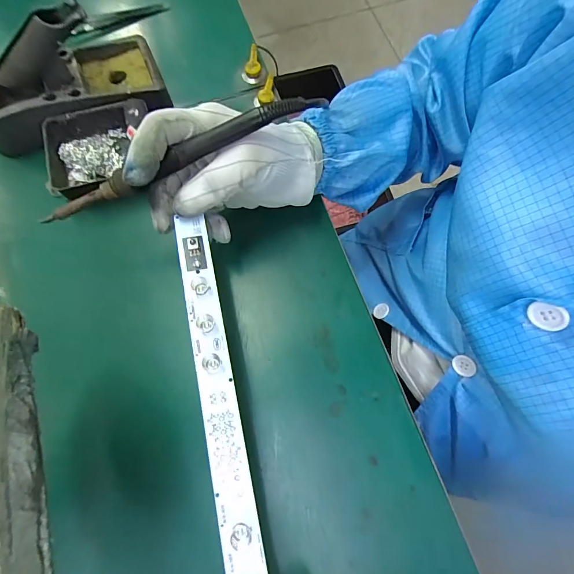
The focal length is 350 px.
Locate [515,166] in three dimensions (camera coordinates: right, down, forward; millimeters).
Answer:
(139, -74, 211)

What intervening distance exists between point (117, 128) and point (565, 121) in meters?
0.361

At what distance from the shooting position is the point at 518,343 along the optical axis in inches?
8.50

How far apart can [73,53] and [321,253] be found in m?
0.308

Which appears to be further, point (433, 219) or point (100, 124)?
point (433, 219)

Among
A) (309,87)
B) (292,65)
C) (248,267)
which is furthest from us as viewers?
(292,65)

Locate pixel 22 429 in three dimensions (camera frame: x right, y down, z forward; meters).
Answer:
(-0.159, 0.085, 0.207)

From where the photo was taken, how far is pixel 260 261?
31.0cm

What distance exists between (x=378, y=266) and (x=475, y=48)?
23.3cm

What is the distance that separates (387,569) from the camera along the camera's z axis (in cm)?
24.2

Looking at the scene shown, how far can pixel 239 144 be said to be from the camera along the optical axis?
234 millimetres

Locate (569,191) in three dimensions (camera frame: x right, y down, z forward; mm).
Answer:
(160, -54, 196)

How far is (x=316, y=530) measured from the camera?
9.79 inches

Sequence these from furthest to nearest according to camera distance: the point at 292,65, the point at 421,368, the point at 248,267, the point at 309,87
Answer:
the point at 292,65, the point at 309,87, the point at 421,368, the point at 248,267

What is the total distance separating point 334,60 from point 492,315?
1.757 metres

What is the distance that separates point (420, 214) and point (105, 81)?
0.367 metres

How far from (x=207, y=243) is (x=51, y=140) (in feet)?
0.705

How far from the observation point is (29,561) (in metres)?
0.190

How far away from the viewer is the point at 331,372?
0.280 m

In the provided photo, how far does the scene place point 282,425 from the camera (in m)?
0.265

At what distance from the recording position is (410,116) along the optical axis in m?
0.294

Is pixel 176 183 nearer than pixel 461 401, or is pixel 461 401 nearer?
pixel 176 183

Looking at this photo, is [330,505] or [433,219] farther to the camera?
[433,219]
